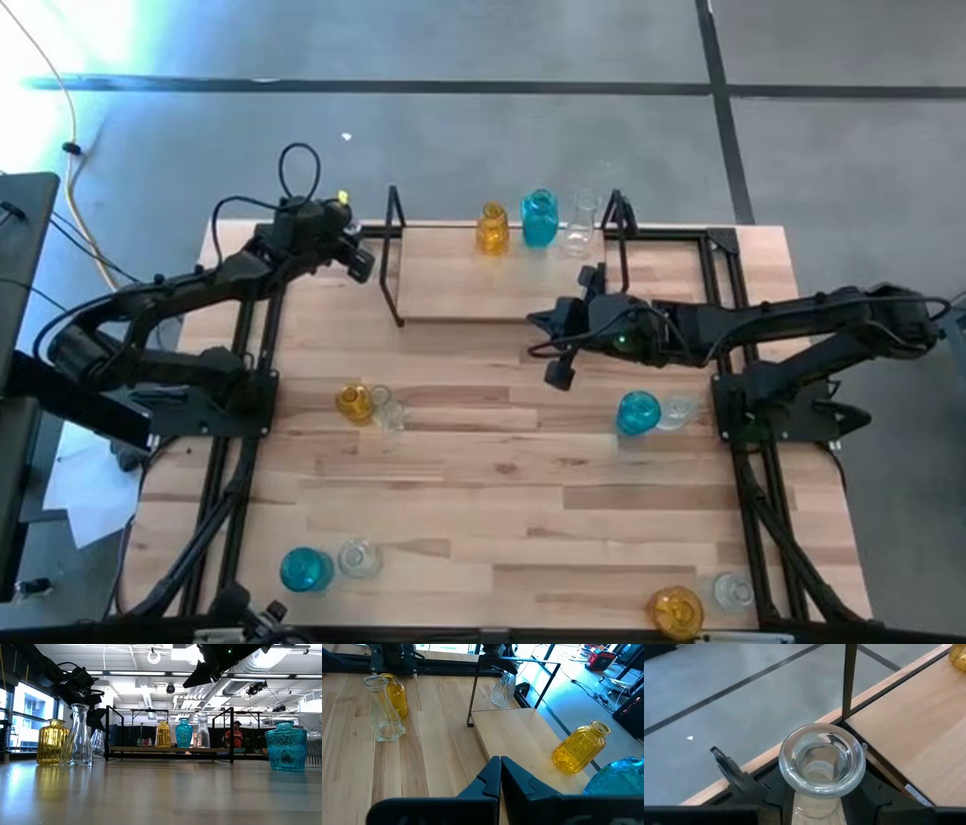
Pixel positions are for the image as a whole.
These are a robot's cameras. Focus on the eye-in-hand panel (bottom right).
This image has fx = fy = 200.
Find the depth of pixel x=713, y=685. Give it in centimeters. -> 166.7 cm
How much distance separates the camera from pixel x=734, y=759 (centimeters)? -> 123.3 cm
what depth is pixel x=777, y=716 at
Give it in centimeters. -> 139.3 cm
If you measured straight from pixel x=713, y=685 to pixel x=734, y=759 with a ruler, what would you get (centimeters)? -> 80.8 cm
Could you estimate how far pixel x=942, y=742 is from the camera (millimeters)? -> 184 mm
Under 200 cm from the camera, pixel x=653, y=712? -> yes
